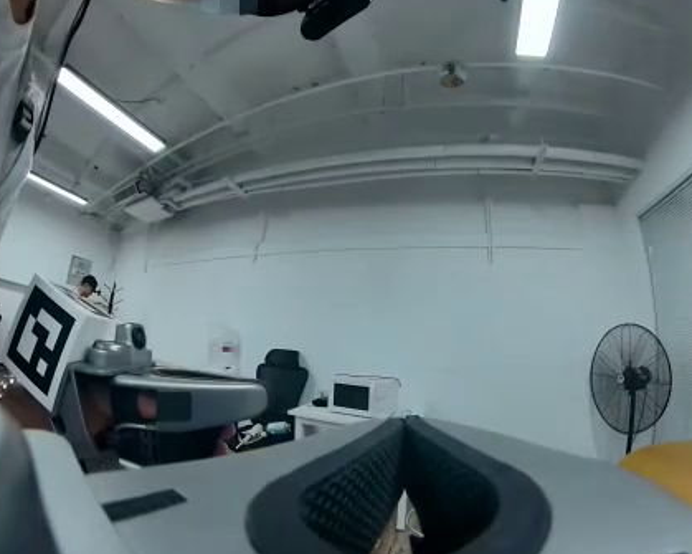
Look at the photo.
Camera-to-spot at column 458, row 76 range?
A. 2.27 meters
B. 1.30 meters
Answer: B. 1.30 meters
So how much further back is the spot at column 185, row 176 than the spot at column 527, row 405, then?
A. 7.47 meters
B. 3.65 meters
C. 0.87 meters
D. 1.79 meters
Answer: D. 1.79 meters
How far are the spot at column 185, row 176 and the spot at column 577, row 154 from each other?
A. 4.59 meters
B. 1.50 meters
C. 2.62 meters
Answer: A. 4.59 meters
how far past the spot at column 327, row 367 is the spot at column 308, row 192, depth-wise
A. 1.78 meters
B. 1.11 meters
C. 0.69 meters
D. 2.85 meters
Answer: C. 0.69 meters
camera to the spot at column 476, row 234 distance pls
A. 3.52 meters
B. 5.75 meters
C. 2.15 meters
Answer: C. 2.15 meters
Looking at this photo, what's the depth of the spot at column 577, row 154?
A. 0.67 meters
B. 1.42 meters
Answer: B. 1.42 meters
